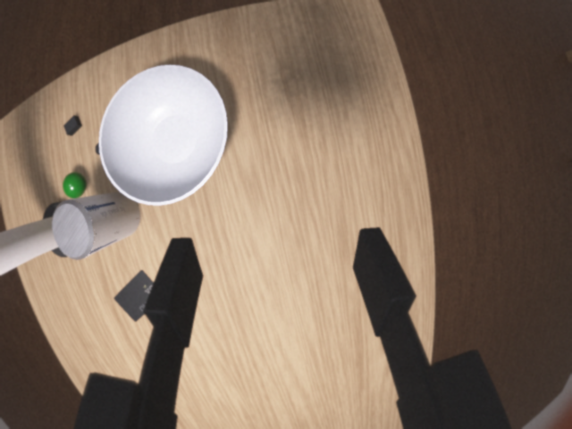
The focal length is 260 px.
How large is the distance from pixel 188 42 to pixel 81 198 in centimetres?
25.5

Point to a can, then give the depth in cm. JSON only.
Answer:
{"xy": [94, 222], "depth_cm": 22.1}

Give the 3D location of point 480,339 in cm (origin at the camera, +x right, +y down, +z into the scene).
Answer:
(140.3, 90.0, 138.8)

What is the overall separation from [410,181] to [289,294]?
0.796ft

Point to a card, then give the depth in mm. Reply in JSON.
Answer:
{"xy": [135, 295], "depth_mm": 351}

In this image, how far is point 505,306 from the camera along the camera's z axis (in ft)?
4.488

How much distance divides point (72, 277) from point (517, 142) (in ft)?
6.982

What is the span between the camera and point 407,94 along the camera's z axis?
0.337m

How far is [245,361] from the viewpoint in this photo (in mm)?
381

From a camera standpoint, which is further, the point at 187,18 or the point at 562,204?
the point at 562,204

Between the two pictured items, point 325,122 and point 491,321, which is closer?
point 325,122

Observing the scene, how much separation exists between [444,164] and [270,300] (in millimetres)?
1224

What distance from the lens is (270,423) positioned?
41.0 centimetres

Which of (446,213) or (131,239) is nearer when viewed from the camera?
(131,239)

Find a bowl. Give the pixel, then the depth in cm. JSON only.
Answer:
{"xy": [163, 134], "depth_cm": 31.8}

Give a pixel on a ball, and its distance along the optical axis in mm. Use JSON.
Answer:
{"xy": [74, 185], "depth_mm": 287}

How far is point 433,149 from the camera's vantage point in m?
1.156

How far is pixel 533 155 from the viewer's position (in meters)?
1.215

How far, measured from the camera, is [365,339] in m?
0.391

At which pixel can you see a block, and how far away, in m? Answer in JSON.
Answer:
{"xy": [72, 125], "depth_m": 0.292}

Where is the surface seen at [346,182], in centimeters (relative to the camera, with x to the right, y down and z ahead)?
(8.2, -4.3, 35.0)

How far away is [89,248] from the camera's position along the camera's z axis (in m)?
0.219
